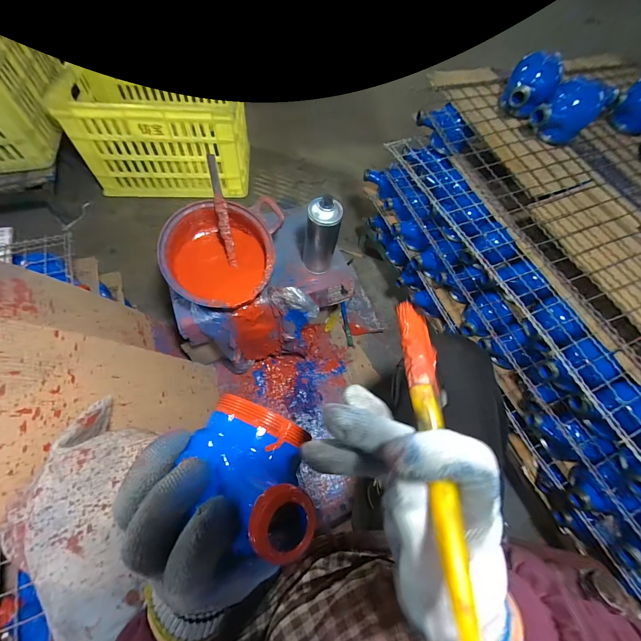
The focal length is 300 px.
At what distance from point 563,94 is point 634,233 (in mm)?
273

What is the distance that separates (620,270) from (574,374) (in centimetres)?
17.4

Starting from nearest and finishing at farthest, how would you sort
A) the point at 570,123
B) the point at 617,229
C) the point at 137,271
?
the point at 617,229 < the point at 570,123 < the point at 137,271

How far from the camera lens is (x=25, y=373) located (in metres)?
0.425

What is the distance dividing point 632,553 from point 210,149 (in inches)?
52.92

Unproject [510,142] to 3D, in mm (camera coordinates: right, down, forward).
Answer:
(366, -344, 587)

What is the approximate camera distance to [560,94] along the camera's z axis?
1.791 ft

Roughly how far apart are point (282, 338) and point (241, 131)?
0.799 m

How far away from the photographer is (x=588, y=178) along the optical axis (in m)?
0.547

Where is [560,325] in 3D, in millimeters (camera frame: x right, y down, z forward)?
(408, 8, 517)

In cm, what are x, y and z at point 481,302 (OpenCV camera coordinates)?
(35.2, -3.9, 66.6)

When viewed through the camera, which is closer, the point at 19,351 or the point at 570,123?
the point at 19,351

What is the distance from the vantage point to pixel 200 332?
23.97 inches

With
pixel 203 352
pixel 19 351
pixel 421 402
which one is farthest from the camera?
pixel 203 352

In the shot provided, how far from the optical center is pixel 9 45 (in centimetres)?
85.4

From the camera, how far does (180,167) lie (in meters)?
1.037

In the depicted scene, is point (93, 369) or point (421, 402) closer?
point (421, 402)

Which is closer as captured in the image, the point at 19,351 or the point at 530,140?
the point at 19,351

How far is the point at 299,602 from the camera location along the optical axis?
33.7 cm

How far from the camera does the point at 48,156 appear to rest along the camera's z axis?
3.127 ft

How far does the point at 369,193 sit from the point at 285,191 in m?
0.431

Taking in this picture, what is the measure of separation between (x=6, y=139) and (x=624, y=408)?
60.32 inches

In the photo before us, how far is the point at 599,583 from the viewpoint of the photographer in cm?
44.2
